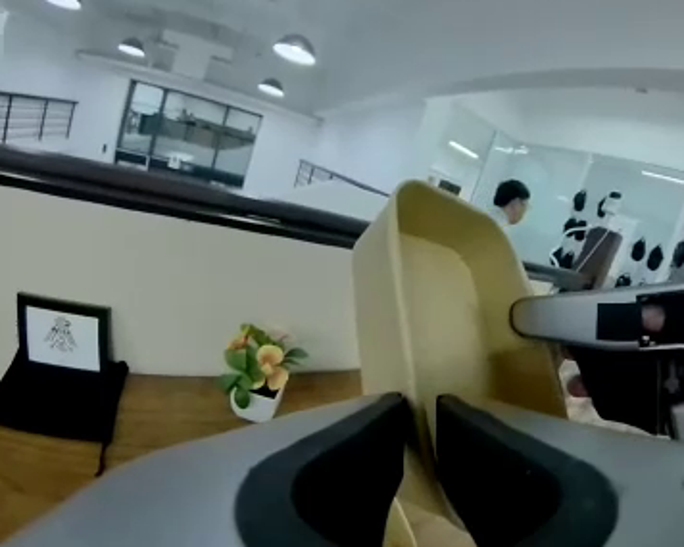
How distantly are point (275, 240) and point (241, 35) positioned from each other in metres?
5.706

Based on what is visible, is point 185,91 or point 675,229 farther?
point 185,91

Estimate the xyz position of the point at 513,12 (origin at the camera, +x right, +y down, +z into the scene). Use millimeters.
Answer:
(1160, -1968, 1405)

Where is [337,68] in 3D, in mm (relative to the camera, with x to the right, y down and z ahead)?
(-236, -3492, 4353)

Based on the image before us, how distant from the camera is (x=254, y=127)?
5.425 meters

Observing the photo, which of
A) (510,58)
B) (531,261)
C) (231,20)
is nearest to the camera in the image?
(531,261)

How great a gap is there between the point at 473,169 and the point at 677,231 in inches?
101.42

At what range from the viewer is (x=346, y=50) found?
3867 millimetres

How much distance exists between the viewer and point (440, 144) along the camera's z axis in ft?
9.941

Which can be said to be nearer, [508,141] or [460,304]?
[460,304]

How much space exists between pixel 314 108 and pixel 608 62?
5381mm

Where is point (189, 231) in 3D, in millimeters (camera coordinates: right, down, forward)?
(-211, -55, 392)

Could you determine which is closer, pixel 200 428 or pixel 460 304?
pixel 460 304

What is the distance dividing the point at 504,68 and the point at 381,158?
2117mm

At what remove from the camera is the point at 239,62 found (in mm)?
4554

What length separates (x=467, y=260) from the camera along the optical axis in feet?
0.571

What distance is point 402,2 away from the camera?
2484mm

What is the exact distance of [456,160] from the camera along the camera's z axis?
11.086ft

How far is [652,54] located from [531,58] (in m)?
0.796

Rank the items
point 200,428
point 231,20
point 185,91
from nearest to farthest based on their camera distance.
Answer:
1. point 200,428
2. point 231,20
3. point 185,91

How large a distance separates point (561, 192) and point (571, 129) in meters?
0.798

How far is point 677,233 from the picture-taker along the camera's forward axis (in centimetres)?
156.4

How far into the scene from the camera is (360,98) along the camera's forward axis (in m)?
3.678
